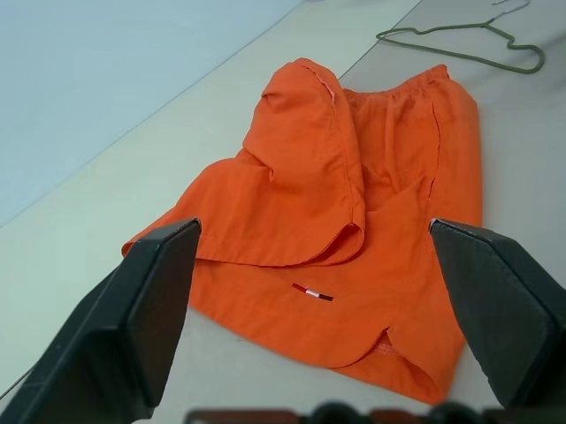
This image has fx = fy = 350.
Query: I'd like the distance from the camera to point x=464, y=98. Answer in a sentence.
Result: The camera sees point x=464, y=98 at a depth of 338mm.
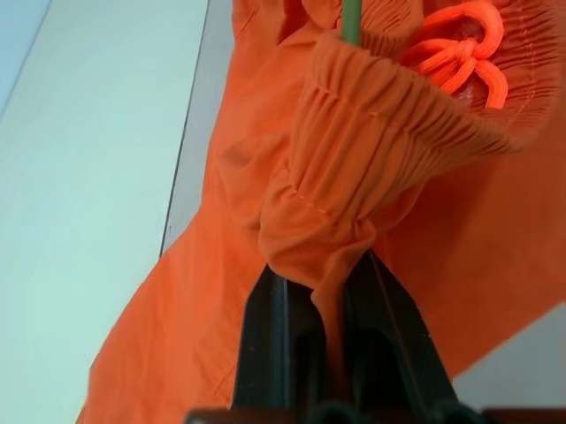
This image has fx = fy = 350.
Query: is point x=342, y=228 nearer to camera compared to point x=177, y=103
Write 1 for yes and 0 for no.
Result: 1
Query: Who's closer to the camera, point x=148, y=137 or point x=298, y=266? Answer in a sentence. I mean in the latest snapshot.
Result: Weighing point x=148, y=137 against point x=298, y=266 for camera distance, the nearer is point x=298, y=266.
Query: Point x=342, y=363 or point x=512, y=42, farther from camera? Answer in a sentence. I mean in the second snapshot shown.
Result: When point x=342, y=363 and point x=512, y=42 are compared by camera distance, the farther is point x=512, y=42.
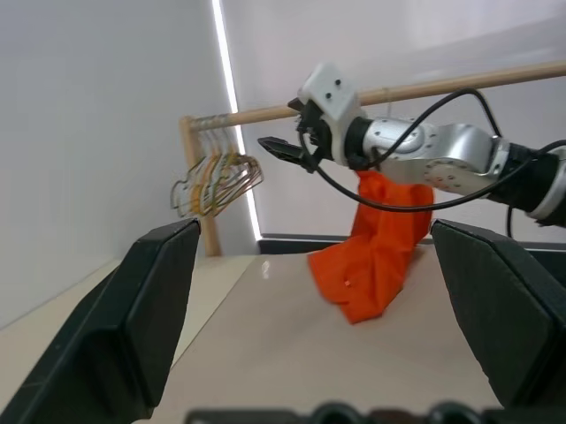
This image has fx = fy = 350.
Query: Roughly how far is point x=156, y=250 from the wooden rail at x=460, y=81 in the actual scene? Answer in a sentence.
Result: As the crow flies, point x=156, y=250 to the wooden rail at x=460, y=81 is 625mm.
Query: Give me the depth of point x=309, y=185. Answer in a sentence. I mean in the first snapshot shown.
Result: Looking through the camera, point x=309, y=185 is about 306mm away.
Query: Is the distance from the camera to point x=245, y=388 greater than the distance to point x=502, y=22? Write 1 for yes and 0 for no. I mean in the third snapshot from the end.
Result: 0
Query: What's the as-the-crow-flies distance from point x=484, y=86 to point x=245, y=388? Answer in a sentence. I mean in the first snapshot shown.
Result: The 3D distance between point x=484, y=86 and point x=245, y=388 comes to 382mm.
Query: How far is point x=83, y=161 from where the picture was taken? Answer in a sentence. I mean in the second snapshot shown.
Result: The photo places point x=83, y=161 at a depth of 392mm.
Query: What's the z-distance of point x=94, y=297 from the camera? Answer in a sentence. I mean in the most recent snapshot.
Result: Point x=94, y=297 sits 65mm from the camera.
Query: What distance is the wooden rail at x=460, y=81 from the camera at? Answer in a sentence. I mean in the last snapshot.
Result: The wooden rail at x=460, y=81 appears at a camera distance of 565mm.
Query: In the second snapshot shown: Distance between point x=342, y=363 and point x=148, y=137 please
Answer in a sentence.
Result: A straight line from point x=342, y=363 to point x=148, y=137 would be 337mm long.
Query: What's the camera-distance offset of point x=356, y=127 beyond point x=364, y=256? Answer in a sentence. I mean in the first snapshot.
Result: Behind point x=364, y=256, at a greater camera distance, sits point x=356, y=127, by 105mm.
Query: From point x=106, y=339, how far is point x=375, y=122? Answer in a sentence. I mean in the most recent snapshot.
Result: The vector from point x=106, y=339 to point x=375, y=122 has a length of 350mm.
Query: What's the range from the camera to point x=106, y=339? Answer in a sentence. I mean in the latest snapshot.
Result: Point x=106, y=339 lies at roughly 61mm from the camera.
